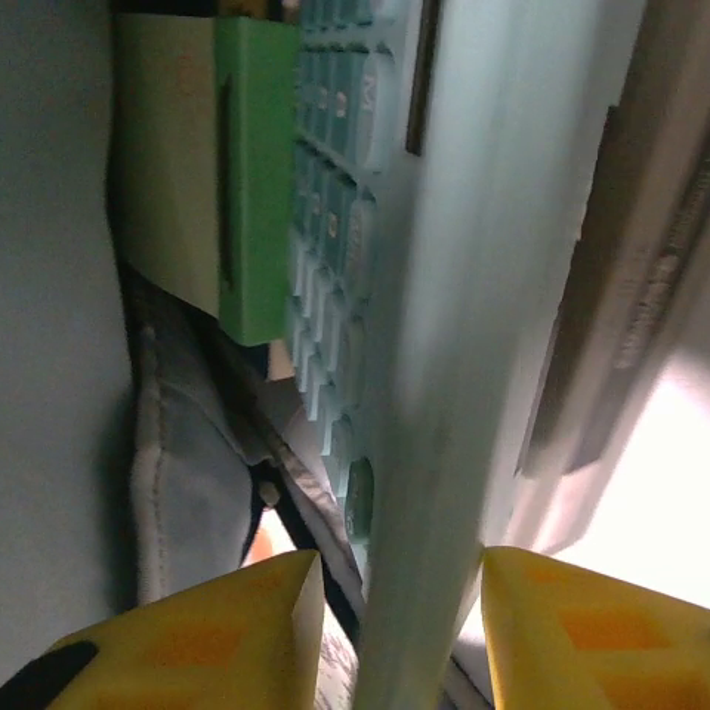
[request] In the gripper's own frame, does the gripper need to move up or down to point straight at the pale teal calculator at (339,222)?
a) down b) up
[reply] b
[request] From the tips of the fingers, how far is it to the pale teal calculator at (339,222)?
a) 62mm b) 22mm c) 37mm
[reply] a
